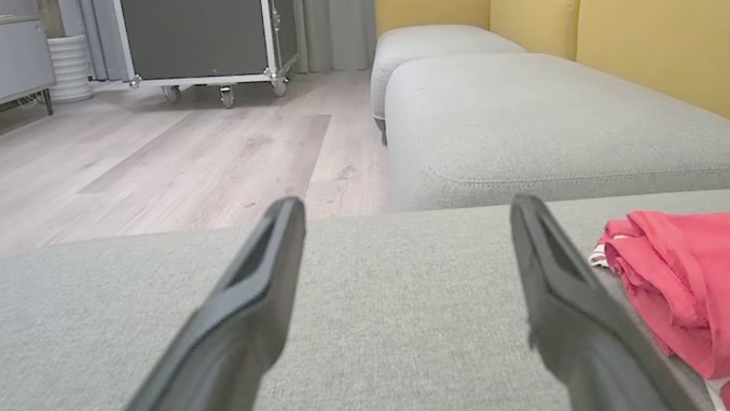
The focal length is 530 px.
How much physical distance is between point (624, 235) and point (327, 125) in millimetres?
1983

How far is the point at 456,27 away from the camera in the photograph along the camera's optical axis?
2.469 metres

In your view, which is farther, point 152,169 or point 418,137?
point 152,169

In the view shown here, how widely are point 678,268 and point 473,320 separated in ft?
0.382

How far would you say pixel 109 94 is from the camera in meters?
3.258

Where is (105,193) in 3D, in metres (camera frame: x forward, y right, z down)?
(1.671, -0.796, -0.039)

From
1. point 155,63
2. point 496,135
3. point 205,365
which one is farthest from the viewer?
point 155,63

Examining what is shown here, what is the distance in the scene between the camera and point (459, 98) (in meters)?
0.984

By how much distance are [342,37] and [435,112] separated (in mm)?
2866

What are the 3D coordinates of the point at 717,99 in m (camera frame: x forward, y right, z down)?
(0.919, 0.658, -0.197)

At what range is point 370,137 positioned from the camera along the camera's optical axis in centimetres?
207.7

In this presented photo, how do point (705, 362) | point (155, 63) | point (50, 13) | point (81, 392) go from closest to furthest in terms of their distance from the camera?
point (705, 362) < point (81, 392) < point (155, 63) < point (50, 13)

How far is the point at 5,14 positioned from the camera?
289.0 centimetres

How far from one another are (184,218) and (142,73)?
4.877 feet

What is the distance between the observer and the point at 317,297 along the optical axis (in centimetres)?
35.6

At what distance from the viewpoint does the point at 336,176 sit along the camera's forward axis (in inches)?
66.77

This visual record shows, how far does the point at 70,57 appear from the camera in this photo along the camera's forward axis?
295.4 cm

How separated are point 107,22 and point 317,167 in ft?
8.623

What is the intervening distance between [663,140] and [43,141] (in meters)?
2.370

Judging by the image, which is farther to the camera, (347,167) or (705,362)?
(347,167)

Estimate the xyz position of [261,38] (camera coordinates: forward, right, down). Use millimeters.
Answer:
(2557, -502, -817)

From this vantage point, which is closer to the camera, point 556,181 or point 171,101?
point 556,181

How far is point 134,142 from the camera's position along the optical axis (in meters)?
2.196
